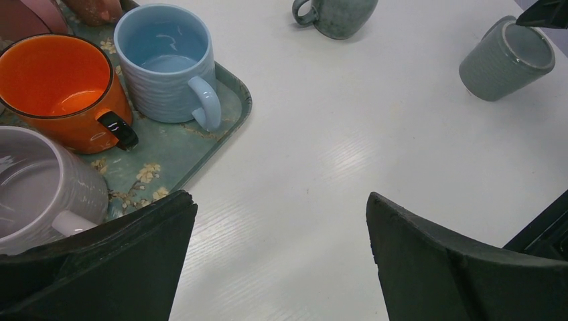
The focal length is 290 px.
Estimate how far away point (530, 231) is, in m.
0.409
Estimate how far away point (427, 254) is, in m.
0.081
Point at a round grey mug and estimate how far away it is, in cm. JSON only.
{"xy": [510, 60], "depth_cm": 41.3}
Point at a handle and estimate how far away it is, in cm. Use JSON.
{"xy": [207, 114], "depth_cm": 29.2}
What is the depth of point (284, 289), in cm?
30.8
